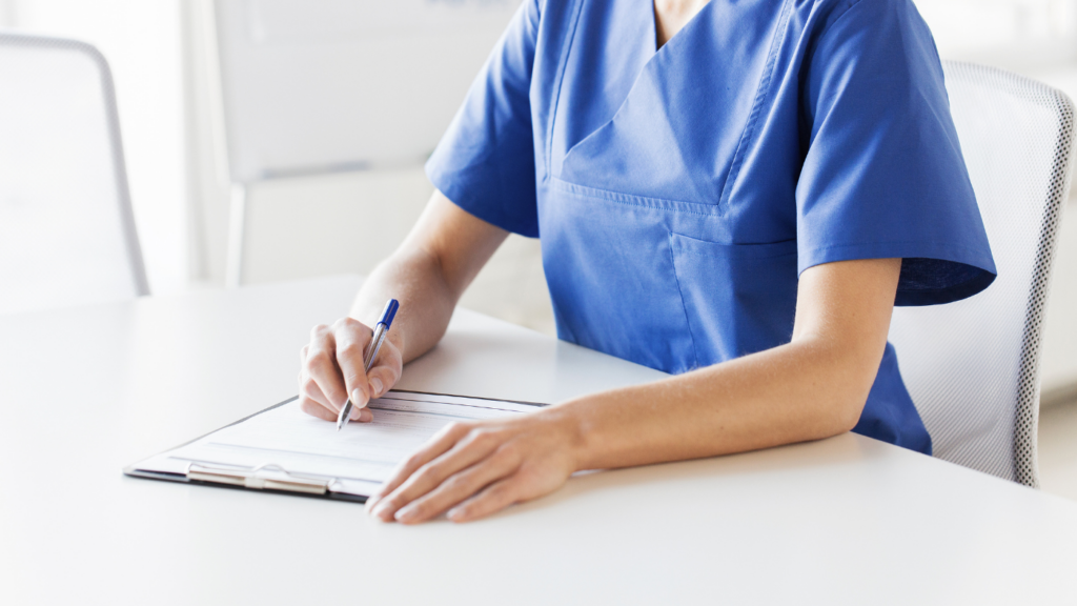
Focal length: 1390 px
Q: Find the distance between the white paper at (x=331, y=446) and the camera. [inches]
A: Approximately 44.2 inches.
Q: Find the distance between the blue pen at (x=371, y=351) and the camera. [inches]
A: Approximately 49.6 inches.
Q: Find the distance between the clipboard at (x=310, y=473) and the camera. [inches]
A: Approximately 41.9 inches.
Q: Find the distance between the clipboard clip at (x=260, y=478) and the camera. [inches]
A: Approximately 41.5 inches.
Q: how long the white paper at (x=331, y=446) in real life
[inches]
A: Approximately 12.9 inches.
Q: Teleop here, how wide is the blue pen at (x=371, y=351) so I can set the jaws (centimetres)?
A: Approximately 1.0 centimetres.
